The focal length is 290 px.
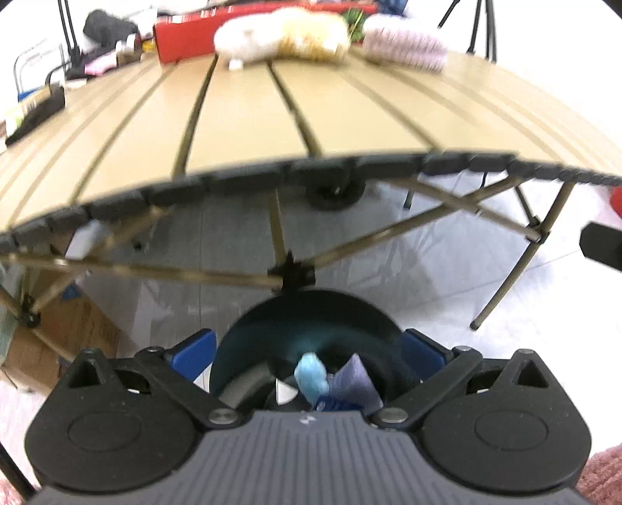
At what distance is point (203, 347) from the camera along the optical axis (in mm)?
117

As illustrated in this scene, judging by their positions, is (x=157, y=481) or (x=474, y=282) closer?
(x=157, y=481)

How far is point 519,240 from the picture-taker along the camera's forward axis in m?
0.78

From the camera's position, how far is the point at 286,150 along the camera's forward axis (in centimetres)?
12.0

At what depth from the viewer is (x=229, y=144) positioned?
125 mm

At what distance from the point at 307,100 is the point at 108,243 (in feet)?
0.69

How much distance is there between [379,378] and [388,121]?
355 millimetres

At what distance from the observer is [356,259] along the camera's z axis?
0.73 m

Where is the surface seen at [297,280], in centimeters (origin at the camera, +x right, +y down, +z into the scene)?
(-1.2, 2.1, 30.6)

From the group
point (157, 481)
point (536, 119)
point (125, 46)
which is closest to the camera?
point (157, 481)

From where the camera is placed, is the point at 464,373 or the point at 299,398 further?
the point at 299,398

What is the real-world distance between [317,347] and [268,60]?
411 mm

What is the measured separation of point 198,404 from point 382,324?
0.29 metres

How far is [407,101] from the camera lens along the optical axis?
17.2 centimetres

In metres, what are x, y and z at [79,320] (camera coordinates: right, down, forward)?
(-0.451, 0.117, 0.430)

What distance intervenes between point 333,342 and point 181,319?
38.1cm

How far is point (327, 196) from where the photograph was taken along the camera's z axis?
0.81m

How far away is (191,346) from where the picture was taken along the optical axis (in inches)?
4.25

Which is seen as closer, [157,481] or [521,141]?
[157,481]

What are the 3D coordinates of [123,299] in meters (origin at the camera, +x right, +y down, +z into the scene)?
(-0.486, 0.101, 0.647)

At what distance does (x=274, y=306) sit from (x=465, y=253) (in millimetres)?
636

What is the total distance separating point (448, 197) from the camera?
9.79 inches

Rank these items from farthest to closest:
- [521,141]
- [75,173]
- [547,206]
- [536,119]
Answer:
[547,206] > [536,119] > [521,141] > [75,173]
